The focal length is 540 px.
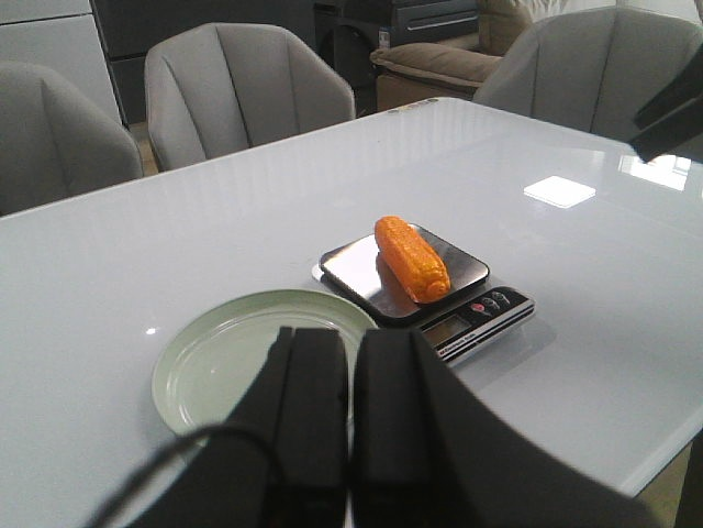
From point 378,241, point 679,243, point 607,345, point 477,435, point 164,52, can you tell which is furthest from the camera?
point 164,52

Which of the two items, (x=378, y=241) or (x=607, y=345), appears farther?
(x=378, y=241)

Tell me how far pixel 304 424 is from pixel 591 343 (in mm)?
485

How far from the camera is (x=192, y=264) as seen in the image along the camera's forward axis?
654mm

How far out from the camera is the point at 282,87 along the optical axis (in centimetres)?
127.8

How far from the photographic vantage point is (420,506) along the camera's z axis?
0.08 m

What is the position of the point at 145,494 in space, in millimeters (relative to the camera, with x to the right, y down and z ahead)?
(-147, 181, 387)

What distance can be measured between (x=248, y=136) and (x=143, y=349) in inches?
33.35

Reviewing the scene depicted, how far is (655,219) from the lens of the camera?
2.271 ft

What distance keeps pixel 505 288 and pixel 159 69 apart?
0.92 m

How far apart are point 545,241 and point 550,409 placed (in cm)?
27.0

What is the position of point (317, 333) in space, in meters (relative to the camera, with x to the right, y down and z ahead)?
(-0.007, 0.019, 0.108)

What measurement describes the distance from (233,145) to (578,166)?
766 millimetres

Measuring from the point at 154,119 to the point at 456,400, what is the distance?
3.702 feet

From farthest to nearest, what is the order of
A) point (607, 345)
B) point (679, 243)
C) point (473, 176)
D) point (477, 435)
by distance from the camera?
point (473, 176) > point (679, 243) > point (607, 345) > point (477, 435)

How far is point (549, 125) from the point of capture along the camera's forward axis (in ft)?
3.31

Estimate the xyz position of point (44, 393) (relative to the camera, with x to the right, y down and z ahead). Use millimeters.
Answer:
(-272, 136, 481)

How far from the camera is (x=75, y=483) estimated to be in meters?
0.40

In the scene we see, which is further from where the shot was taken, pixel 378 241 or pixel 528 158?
pixel 528 158

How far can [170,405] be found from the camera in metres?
0.44

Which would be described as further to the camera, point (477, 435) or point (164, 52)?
point (164, 52)

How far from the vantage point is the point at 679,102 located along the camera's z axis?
0.38 metres

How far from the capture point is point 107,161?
1.04 metres
